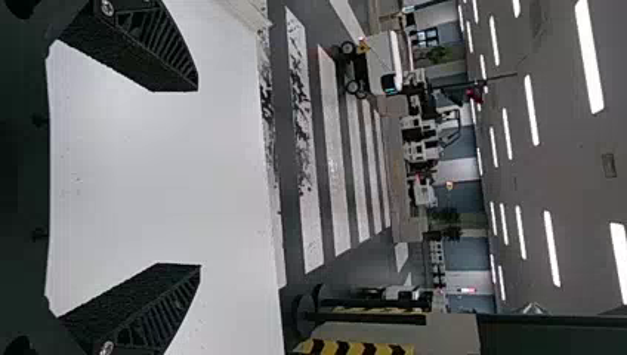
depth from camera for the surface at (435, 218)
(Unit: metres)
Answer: 14.30 metres.
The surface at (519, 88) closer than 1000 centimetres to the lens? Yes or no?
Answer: Yes.
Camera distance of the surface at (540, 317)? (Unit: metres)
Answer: 1.32 metres.
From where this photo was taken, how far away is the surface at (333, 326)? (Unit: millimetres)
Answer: 2659 millimetres.
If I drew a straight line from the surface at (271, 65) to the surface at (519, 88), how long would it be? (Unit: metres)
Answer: 5.90 metres.
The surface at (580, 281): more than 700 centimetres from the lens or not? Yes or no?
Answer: No.
